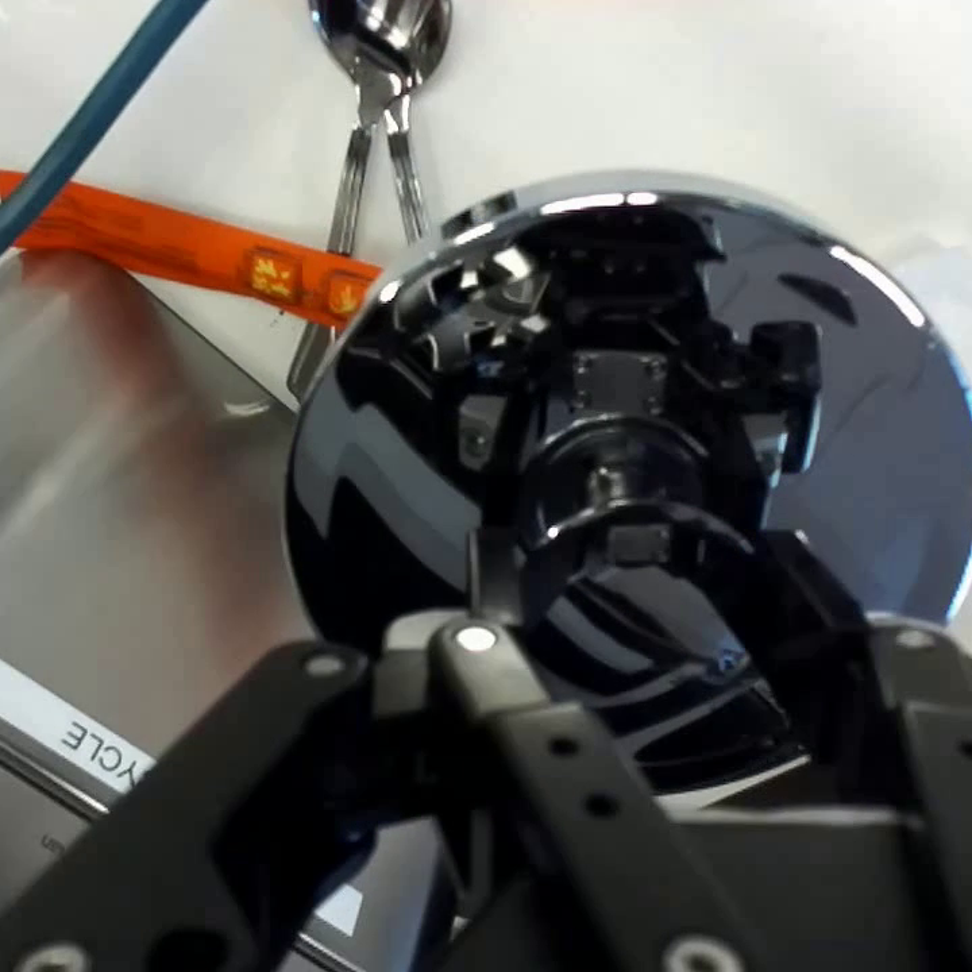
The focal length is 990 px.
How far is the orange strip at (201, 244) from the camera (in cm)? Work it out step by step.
Actual size ~ 2.2 cm
Endpoints: (191, 282), (208, 218)
Size in pixels = sqrt((208 - 191)**2 + (282 - 218)**2) = 66 px
Distance from the camera = focal length * actual size / size in pixels = 990 * 2.2 / 66 = 33.0 cm
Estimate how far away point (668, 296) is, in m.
0.170
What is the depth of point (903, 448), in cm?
17.6
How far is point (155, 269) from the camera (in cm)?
33.2
